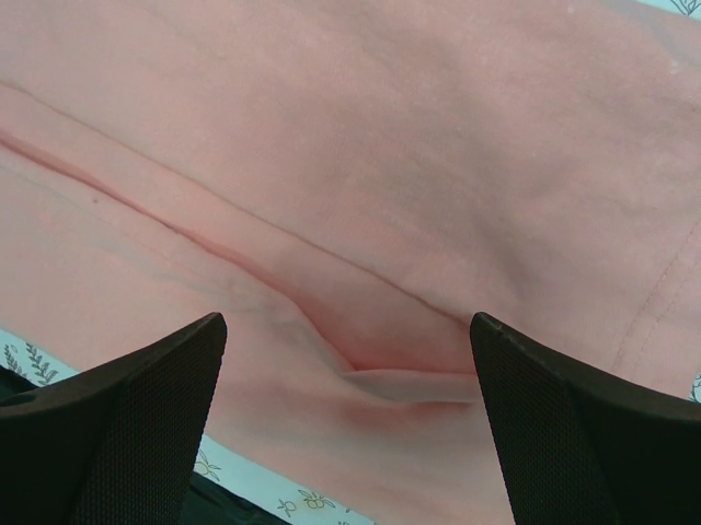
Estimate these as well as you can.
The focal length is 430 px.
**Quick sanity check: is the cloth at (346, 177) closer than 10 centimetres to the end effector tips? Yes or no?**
Yes.

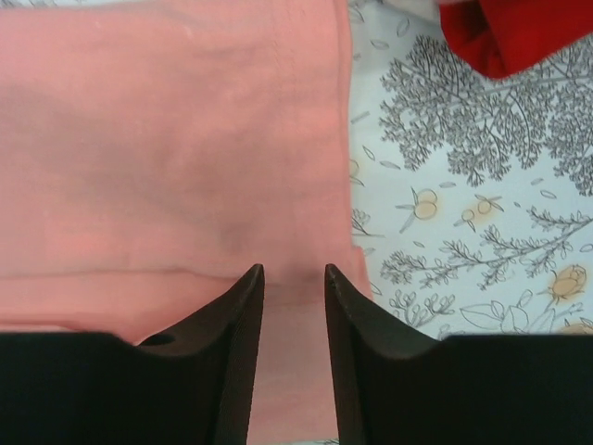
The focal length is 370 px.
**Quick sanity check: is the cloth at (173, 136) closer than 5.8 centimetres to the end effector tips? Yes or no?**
No.

